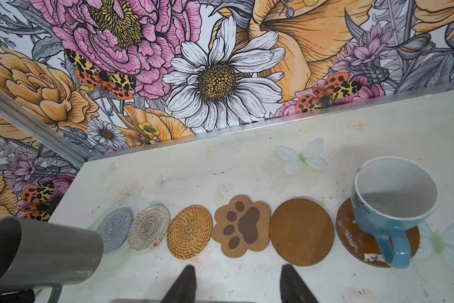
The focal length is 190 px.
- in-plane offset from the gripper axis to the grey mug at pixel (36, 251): Left 24.0 cm; down 10.0 cm.
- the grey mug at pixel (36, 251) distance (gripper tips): 28.0 cm.
